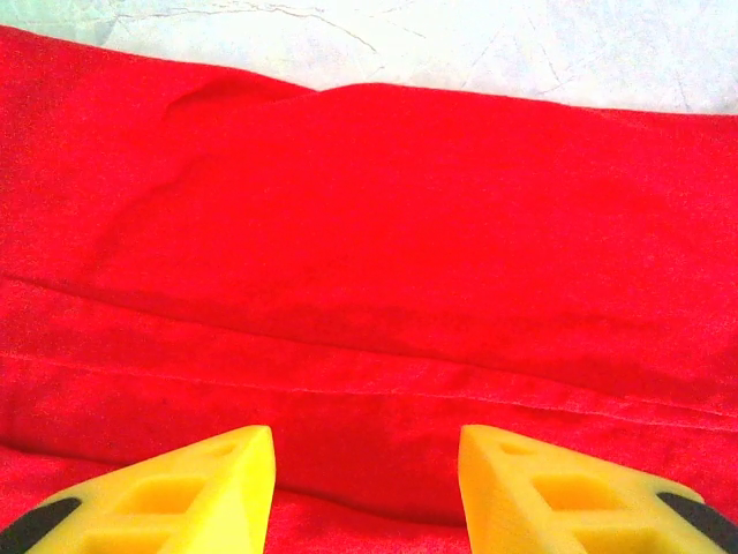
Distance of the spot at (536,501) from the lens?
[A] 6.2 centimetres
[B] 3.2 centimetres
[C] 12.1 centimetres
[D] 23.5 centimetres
[A] 6.2 centimetres

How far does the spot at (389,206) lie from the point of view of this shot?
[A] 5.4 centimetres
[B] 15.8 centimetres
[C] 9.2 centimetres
[B] 15.8 centimetres

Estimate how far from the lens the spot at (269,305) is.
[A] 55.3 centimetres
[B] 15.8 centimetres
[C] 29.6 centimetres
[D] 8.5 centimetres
[B] 15.8 centimetres

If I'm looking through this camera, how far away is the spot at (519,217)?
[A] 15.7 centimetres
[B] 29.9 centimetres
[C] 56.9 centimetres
[A] 15.7 centimetres

